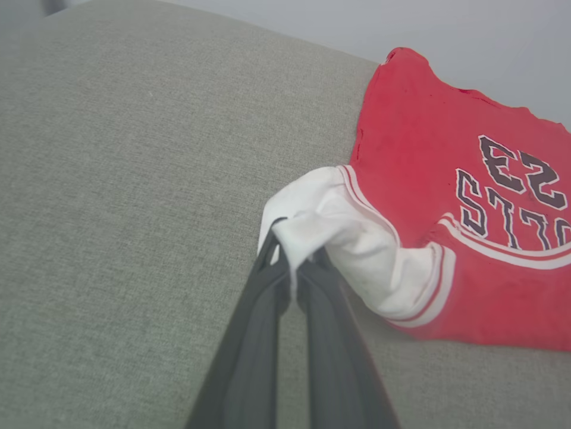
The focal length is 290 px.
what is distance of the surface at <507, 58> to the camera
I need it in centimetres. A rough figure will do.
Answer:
Somewhere near 53cm.
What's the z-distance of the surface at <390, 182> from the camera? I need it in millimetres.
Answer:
226mm from the camera.
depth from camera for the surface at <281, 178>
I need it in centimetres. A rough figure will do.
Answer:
22cm or so.
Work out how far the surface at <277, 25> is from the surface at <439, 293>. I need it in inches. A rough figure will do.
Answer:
Straight line: 25in.
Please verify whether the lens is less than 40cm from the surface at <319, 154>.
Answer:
yes
